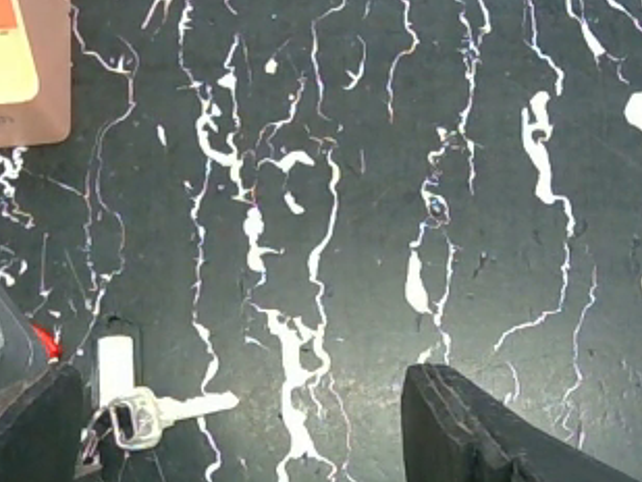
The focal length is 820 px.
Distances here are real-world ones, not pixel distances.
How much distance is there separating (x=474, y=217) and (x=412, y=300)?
0.046 meters

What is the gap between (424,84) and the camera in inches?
14.79

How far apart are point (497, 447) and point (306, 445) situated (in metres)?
0.240

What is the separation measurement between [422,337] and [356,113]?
0.106 m

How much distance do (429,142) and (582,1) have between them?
0.327 feet

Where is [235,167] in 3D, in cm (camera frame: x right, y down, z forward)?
(-3.8, -3.3, 36.6)

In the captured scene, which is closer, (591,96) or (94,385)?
(94,385)

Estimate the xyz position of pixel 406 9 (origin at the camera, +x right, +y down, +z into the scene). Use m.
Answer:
(0.039, -0.107, 0.387)

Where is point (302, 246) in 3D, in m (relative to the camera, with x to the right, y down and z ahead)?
(-0.008, 0.003, 0.355)

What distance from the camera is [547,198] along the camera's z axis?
35.8 cm

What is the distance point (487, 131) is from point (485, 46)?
1.65 inches

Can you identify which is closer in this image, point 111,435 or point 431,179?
point 111,435

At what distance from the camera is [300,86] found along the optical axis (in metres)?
0.377

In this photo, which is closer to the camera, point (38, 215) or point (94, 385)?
point (94, 385)

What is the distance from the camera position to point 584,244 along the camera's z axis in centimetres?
35.1

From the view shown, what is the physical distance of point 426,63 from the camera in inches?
14.89

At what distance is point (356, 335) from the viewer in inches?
13.49

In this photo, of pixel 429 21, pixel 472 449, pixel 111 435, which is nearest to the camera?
pixel 472 449

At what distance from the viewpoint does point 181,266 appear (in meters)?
0.353

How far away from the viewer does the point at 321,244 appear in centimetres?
35.5

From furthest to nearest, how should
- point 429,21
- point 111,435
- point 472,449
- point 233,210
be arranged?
point 429,21 → point 233,210 → point 111,435 → point 472,449

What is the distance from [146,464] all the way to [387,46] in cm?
21.4

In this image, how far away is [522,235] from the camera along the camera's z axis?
353 millimetres
